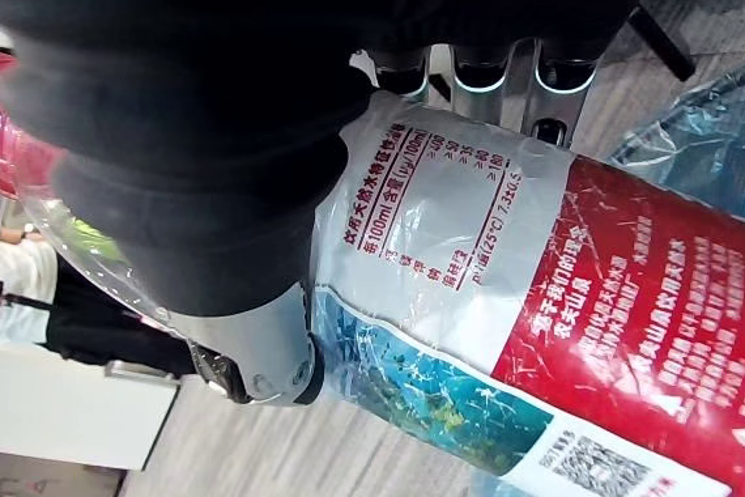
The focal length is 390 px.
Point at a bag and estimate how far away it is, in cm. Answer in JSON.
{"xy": [617, 345], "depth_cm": 7.8}
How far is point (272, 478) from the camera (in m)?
1.017
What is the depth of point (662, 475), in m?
0.077
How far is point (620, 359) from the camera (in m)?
0.077
